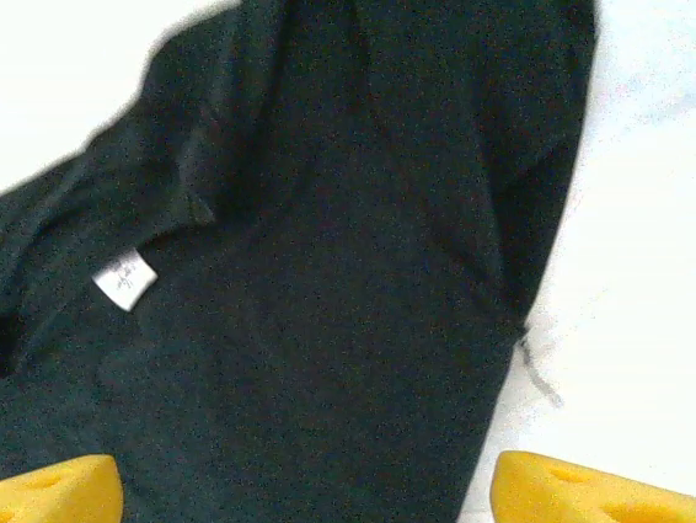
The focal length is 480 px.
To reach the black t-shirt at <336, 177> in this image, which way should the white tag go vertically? up
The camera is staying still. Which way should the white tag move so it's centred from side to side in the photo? right
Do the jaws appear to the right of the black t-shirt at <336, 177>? no
